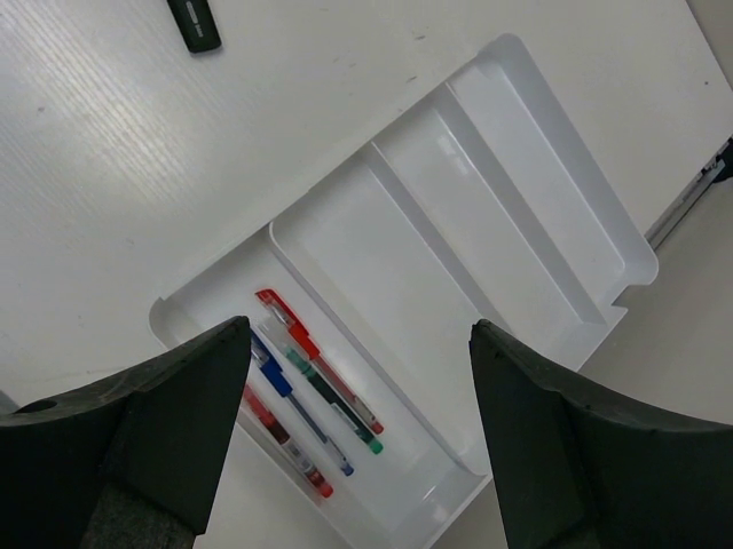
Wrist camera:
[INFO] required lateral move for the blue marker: Left.
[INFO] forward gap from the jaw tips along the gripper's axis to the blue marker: 81 mm.
